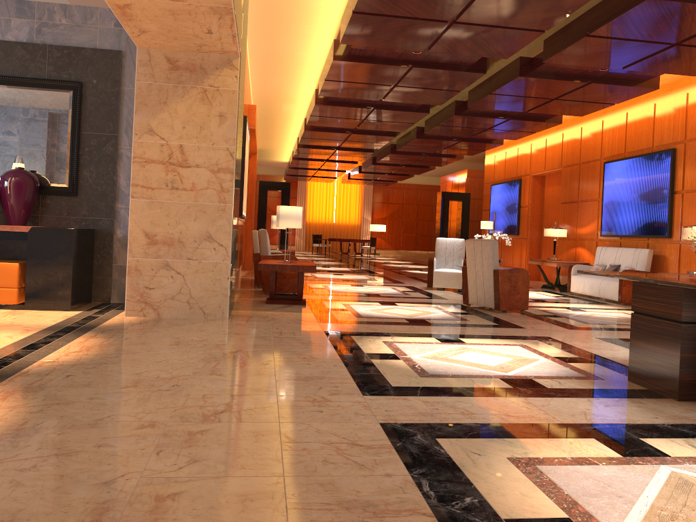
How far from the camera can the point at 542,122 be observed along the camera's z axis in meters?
11.7

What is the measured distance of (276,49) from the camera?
10732mm

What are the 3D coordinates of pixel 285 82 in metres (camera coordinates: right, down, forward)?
(-1.37, -3.36, 13.10)

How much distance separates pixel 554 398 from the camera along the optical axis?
3.67 meters

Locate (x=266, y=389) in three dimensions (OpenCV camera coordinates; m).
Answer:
(-0.49, 0.90, 3.58)

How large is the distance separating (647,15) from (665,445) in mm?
4744

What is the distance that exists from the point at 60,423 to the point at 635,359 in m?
3.61

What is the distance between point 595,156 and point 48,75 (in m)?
9.89

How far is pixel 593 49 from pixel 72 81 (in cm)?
613

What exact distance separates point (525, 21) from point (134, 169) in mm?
4353

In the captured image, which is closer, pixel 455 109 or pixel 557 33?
pixel 557 33

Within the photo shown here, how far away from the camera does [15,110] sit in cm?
691

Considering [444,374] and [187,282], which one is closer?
[444,374]

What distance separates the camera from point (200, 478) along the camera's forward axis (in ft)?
7.42

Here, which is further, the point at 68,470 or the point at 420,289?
the point at 420,289

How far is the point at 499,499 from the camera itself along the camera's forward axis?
220cm

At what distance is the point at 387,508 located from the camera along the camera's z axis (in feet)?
6.83

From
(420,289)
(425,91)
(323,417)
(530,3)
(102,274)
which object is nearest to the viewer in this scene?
(323,417)

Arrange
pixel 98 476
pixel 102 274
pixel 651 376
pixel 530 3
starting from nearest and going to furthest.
pixel 98 476 < pixel 651 376 < pixel 530 3 < pixel 102 274

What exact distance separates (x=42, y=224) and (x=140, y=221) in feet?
5.48

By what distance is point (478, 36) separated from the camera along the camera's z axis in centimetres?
690

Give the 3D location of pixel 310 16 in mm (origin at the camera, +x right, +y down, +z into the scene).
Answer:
(-566, -3303, 9031)

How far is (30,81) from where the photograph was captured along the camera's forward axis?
692 cm
